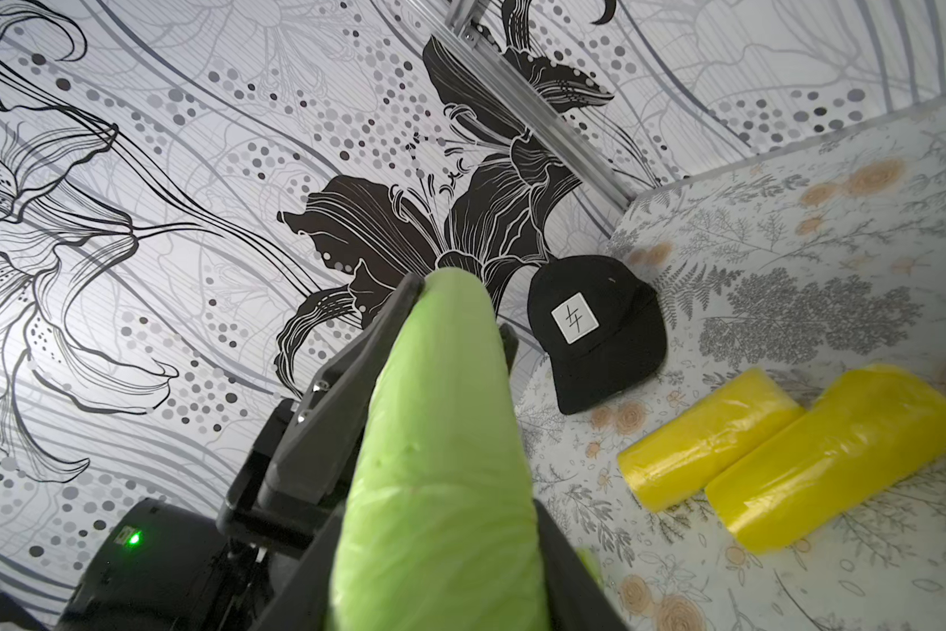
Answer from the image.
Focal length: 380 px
Operator: Pushing the yellow roll near (696, 445) leftward: does that bring it nearer the image centre?
Robot: yes
Operator: If the arm drove the camera straight at either of the yellow roll near (696, 445) or the black cap near (594, 310) at the same speed, which would leave more time to stop before impact?
Robot: the black cap
Operator: Suppose a half-photo thumbnail must exclude the yellow roll near (696, 445). Which half, left or right, should it show?
Robot: left
Operator: After mirroring the image left-to-right, which would appear higher, the black cap near (594, 310) or the yellow roll near (696, 445)?
Robot: the black cap
